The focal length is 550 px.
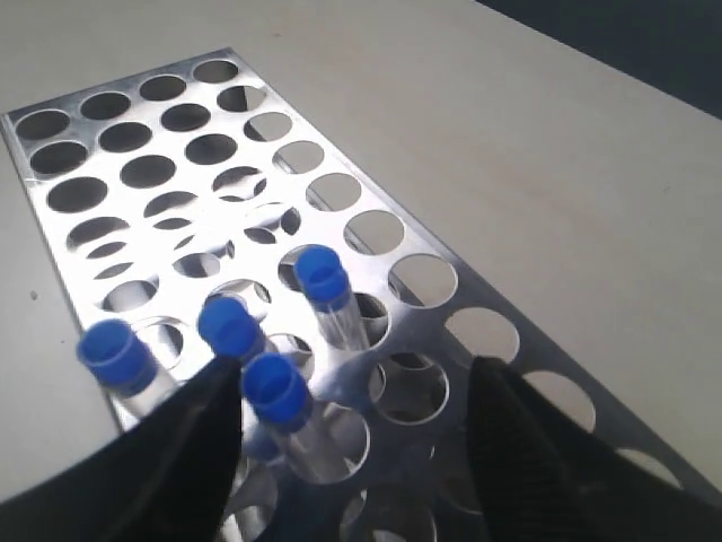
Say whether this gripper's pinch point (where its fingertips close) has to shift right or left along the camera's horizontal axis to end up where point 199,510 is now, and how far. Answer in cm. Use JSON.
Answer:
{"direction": "left", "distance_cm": 2.5}

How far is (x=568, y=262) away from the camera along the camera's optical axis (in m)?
0.299

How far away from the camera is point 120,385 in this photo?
0.131 m

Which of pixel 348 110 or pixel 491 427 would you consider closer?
pixel 491 427

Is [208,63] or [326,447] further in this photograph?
[208,63]

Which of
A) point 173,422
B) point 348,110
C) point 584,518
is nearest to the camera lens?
point 584,518

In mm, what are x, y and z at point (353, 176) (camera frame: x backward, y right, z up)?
(-210, -2, 27)

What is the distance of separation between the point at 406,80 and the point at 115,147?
262 millimetres

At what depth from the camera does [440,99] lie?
1.363ft

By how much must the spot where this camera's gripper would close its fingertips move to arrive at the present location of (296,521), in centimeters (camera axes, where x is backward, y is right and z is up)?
(-1.0, -1.4, -3.1)

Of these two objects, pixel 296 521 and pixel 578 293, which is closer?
pixel 296 521

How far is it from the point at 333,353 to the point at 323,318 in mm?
17

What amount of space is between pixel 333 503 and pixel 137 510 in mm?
76

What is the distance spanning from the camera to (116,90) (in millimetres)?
254

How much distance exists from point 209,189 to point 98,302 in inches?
2.34

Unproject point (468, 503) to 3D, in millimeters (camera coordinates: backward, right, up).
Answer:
(-131, 26, -60)

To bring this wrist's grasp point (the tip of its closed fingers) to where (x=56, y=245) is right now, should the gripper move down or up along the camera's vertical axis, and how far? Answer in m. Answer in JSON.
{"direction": "up", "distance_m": 0.033}

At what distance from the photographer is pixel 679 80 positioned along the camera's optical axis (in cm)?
68.6

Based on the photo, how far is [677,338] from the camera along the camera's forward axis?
0.265 m

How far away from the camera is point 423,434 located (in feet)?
0.466

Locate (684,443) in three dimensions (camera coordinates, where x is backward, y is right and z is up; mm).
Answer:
(-229, 132, -79)

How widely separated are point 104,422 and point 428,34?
1.327ft

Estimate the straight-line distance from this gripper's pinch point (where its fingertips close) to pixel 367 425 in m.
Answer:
0.028

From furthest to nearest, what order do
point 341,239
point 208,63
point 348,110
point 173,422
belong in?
point 348,110, point 208,63, point 341,239, point 173,422

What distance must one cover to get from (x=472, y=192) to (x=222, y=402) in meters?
0.264

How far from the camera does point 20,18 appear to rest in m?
0.516

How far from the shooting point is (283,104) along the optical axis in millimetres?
248
